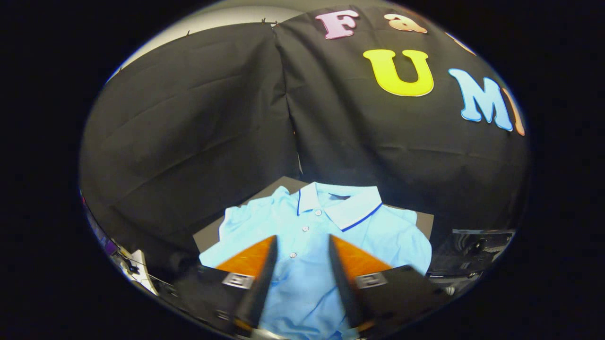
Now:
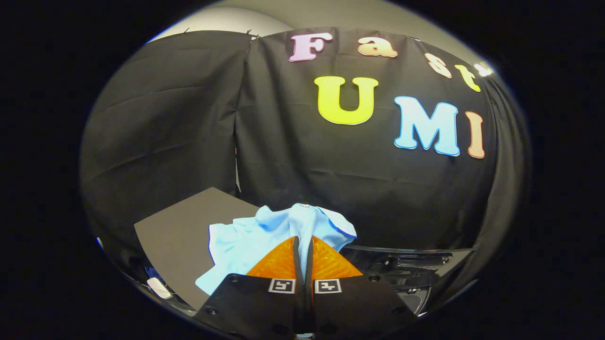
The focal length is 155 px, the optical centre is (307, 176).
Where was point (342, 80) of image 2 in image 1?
[392, 53]
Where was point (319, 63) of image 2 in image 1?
[360, 38]
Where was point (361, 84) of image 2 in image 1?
[412, 56]
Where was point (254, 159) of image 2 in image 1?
[318, 141]
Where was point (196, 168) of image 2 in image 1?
[255, 157]
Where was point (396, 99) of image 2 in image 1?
[450, 71]
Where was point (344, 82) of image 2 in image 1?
[395, 55]
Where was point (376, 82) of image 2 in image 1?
[425, 54]
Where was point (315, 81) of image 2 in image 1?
[365, 55]
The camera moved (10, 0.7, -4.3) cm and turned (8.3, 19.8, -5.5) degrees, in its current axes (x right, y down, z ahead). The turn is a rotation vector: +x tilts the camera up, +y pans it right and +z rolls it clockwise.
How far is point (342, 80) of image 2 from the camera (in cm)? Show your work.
Match in image 1: (392, 53)
Lens distortion: too large to triangulate
Estimated depth ≈ 64.0 cm
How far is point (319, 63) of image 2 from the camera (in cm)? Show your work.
Match in image 1: (360, 38)
Lens distortion: too large to triangulate
Estimated depth ≈ 64.5 cm
